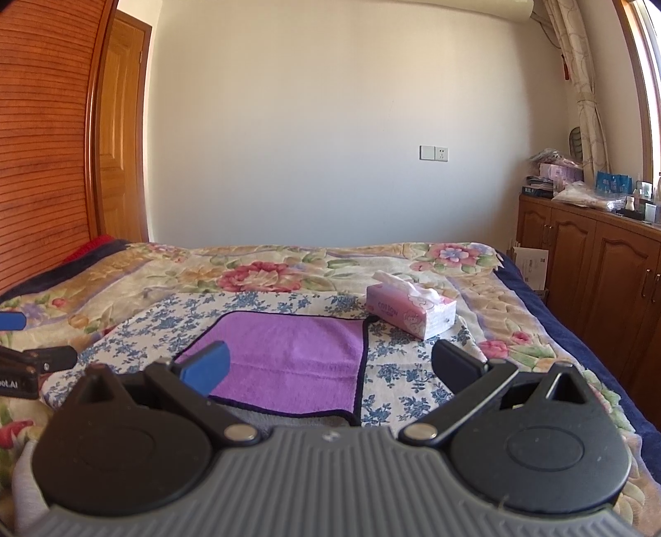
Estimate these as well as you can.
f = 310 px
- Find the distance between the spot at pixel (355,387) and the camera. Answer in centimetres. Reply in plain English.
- It's about 38.8 centimeters away.
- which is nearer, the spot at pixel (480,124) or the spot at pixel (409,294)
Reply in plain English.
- It looks like the spot at pixel (409,294) is nearer.
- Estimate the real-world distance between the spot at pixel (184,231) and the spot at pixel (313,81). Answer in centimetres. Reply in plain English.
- approx 134.3 centimeters
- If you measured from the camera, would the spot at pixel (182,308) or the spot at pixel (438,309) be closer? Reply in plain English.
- The spot at pixel (438,309), I think.
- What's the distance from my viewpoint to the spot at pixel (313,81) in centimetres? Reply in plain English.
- 160.5 centimeters from the camera.
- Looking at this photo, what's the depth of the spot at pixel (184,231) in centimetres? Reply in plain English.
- Estimated at 200.2 centimeters.
